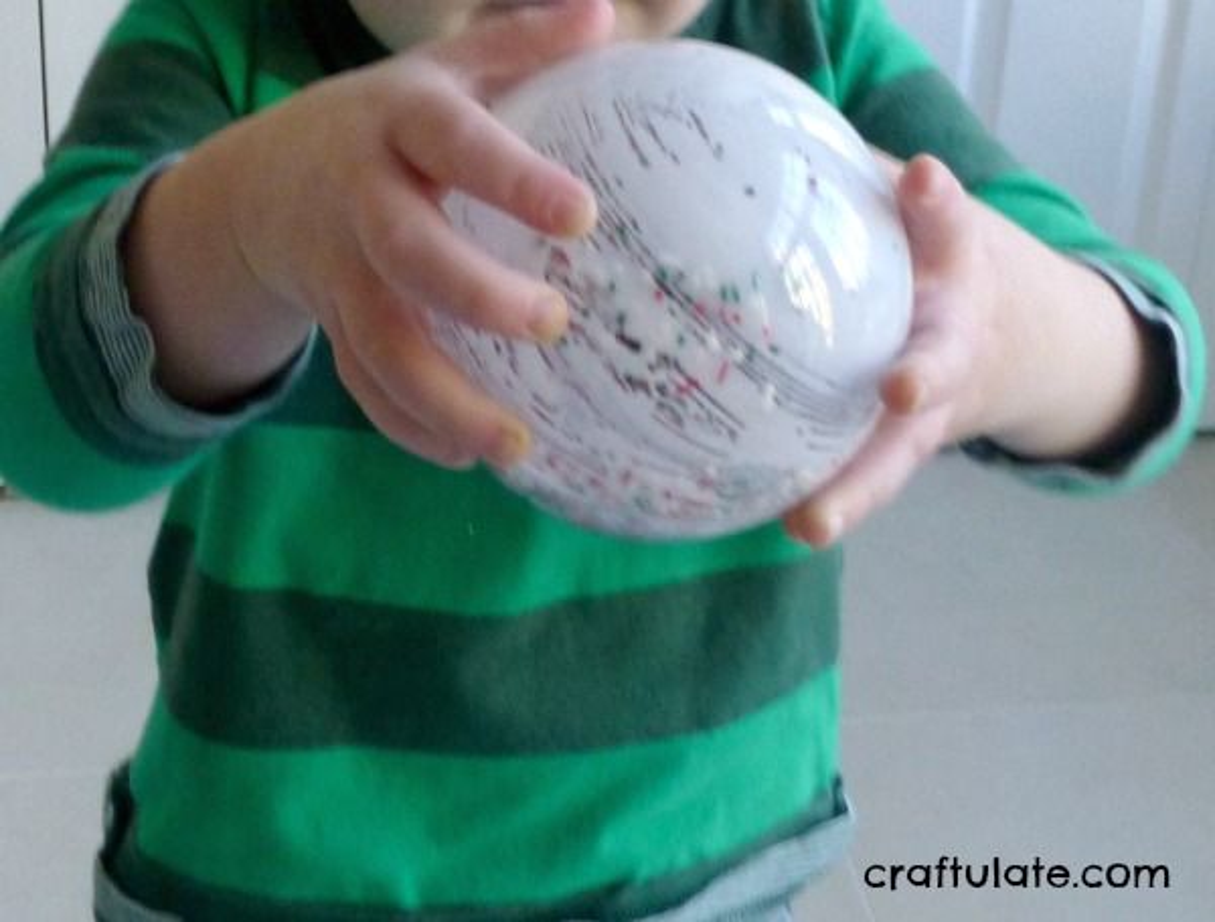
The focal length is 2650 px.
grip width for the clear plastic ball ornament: 11.0 cm.
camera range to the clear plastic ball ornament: 58.0 cm.
